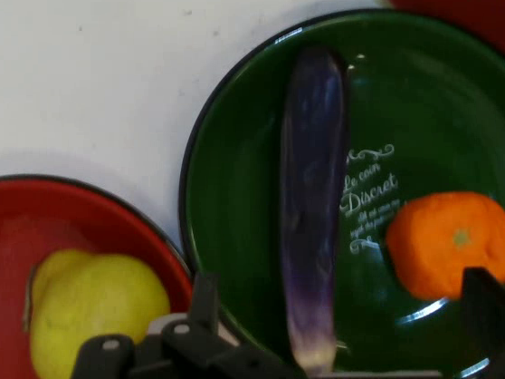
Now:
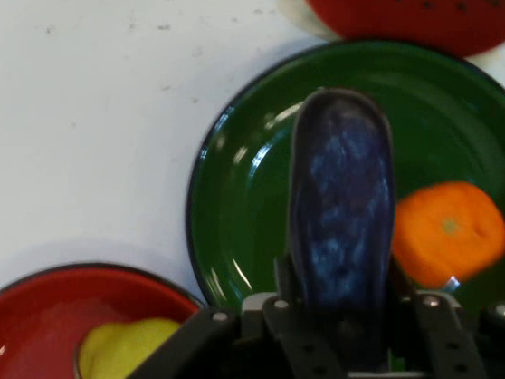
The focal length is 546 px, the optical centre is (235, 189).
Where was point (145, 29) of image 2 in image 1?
out of view
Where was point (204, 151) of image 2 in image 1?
[218, 93]
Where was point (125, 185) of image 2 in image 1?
[124, 108]
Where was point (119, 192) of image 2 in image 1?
[115, 115]
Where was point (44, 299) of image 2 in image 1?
[10, 208]
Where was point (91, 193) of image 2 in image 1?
[86, 108]
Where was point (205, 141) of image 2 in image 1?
[222, 83]
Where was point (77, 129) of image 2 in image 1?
[86, 34]
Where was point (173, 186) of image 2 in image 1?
[175, 123]
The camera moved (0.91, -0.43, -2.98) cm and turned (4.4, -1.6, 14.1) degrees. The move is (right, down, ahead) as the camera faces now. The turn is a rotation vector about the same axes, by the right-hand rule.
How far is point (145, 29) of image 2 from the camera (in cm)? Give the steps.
Same point in image 1: out of view, so can't triangulate
Estimated depth ≈ 41.8 cm
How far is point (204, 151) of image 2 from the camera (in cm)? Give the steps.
Same point in image 1: (218, 93)
Lens distortion: small
Corrected for the turn = (218, 93) rotated by (-4.4, 1.6, -14.1) degrees = (216, 140)
Disparity in x = 216 − 204 = 12 px
Pixels from centre = 216 − 235 = -19 px
Depth = (focal length × move right − pixels from centre × move ahead) ÷ disparity = (546 × 0.91 − (-19) × (-2.98)) ÷ 12 = (496.86 − 56.62) ÷ 12 = 440.24 ÷ 12 = 36.7 cm
